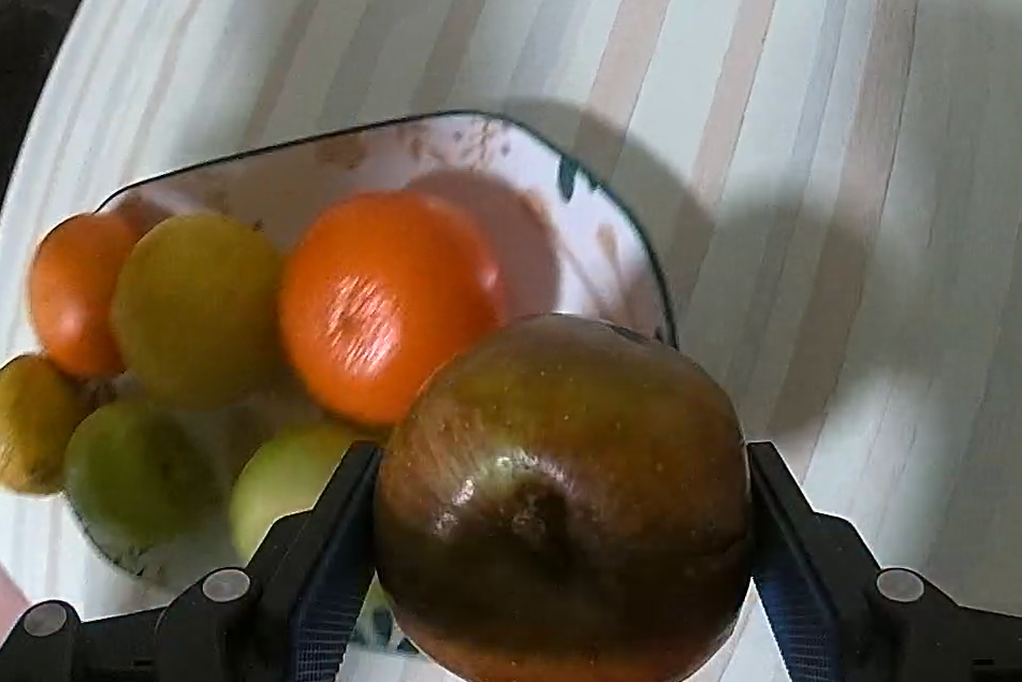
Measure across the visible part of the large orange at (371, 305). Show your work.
Actual size: about 6.2 cm
Edges: (298, 375), (469, 214)
Size in the image = sqrt((469 - 298)^2 + (375 - 214)^2) = 235 px
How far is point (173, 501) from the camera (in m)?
0.191
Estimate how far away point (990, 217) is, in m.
0.164
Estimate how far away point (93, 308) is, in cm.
19.6
